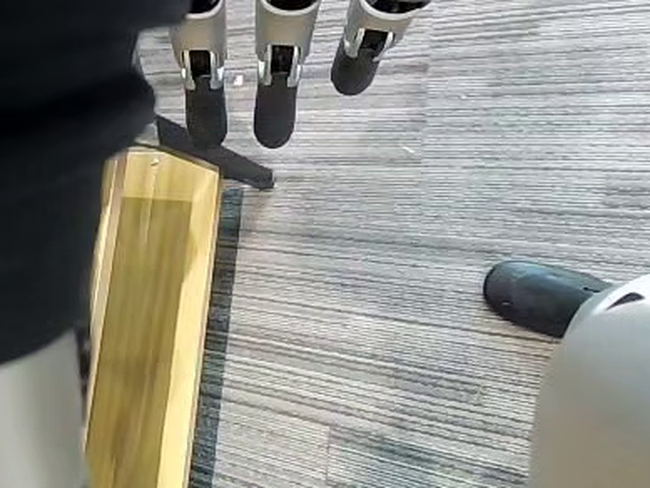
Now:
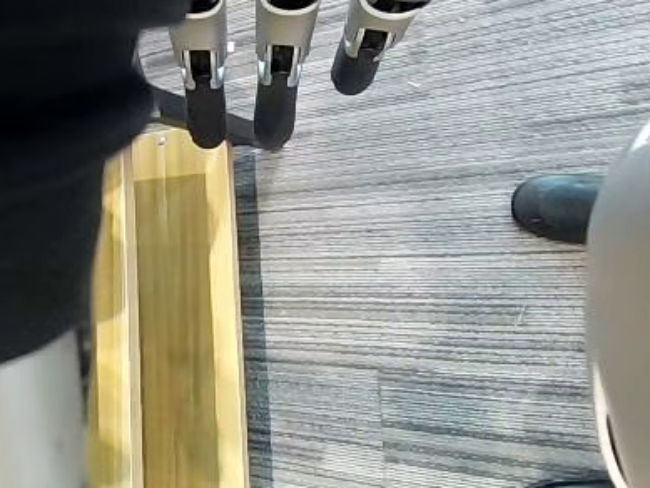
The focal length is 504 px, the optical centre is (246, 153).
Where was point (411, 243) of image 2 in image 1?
[382, 304]
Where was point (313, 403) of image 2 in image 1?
[260, 450]
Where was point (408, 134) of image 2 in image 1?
[396, 197]
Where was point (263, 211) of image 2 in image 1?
[243, 247]
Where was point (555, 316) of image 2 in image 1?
[510, 401]
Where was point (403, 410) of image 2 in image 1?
[349, 471]
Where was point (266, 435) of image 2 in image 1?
[208, 475]
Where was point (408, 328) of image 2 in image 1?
[366, 389]
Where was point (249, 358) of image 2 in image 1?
[204, 393]
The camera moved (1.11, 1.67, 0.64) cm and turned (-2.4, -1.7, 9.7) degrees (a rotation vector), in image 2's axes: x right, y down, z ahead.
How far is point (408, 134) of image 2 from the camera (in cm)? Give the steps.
Match in image 1: (396, 197)
Lens distortion: small
With the camera's turn undone = (396, 197) rotated by (2.4, 1.7, -9.7) degrees = (416, 149)
Shift in y = 149 - 134 = 15 px
Pixels from centre = 149 - 153 = -4 px
Depth = (focal length * move down - pixels from centre * move ahead) / shift = (504 * 1.67 - (-4) * 0.64) / 15 = (841.68 - (-2.56)) / 15 = 844.24 / 15 = 56.3 cm
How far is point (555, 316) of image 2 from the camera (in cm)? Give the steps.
Match in image 1: (510, 401)
Lens distortion: small
With the camera's turn undone = (510, 401) rotated by (2.4, 1.7, -9.7) degrees = (561, 331)
Shift in y = 331 - 316 = 15 px
Pixels from centre = 331 - 153 = 178 px
Depth = (focal length * move down - pixels from centre * move ahead) / shift = (504 * 1.67 - 178 * 0.64) / 15 = (841.68 - 113.92) / 15 = 727.76 / 15 = 48.5 cm
